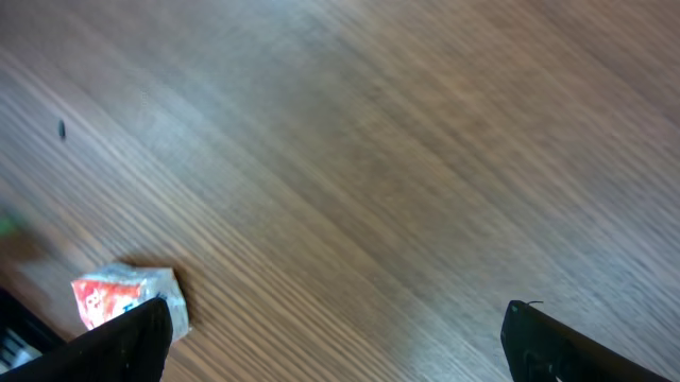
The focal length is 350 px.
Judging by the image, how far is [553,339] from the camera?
0.241 feet

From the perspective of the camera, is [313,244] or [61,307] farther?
[61,307]

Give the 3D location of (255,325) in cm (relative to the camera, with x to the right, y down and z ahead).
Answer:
(-5.5, 9.2, 23.2)

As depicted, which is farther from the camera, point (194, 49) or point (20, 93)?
point (20, 93)

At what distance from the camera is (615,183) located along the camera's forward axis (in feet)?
0.481

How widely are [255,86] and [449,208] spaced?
11.7 cm

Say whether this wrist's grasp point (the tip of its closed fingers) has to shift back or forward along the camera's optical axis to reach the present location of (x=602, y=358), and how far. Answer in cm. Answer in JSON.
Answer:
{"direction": "back", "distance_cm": 3.2}

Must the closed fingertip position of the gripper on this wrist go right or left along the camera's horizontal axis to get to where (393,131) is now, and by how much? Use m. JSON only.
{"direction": "right", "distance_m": 0.028}

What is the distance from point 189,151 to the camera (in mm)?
203

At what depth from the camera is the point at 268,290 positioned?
0.718 ft

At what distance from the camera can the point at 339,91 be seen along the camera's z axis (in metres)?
0.168

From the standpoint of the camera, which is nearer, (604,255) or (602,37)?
(602,37)

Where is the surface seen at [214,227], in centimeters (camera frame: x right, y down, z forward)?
(-7.7, 2.4, 21.6)

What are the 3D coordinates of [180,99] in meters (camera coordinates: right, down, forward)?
(-0.089, -0.051, 0.194)

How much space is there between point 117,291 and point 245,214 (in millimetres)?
94

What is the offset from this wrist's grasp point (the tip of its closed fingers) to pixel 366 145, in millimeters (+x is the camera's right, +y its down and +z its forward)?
(15, -57, 78)

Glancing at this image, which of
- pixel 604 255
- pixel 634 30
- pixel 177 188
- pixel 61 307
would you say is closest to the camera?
pixel 634 30

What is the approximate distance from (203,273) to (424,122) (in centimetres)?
17.2

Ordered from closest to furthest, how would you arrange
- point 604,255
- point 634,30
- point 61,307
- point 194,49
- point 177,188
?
point 634,30, point 604,255, point 194,49, point 177,188, point 61,307

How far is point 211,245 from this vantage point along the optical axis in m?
0.221

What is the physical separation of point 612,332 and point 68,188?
34.1 cm

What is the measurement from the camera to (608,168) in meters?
0.146

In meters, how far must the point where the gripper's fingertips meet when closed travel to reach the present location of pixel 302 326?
0.138

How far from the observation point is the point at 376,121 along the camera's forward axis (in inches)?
6.57

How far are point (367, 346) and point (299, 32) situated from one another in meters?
0.182

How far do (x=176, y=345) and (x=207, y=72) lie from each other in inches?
8.08

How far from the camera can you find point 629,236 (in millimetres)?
152
